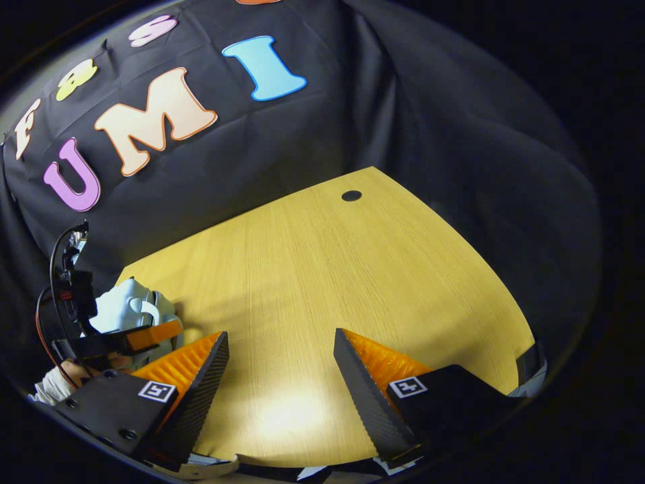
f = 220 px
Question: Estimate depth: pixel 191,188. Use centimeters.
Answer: 58.2cm.

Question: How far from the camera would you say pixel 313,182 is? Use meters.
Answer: Somewhere near 0.706m.

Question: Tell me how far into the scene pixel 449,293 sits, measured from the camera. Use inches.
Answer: Estimated at 11.8in.

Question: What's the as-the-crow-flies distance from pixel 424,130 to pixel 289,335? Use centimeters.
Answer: Close to 83.7cm.

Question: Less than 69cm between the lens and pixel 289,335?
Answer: yes

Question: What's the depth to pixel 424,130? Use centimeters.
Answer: Roughly 63.7cm.

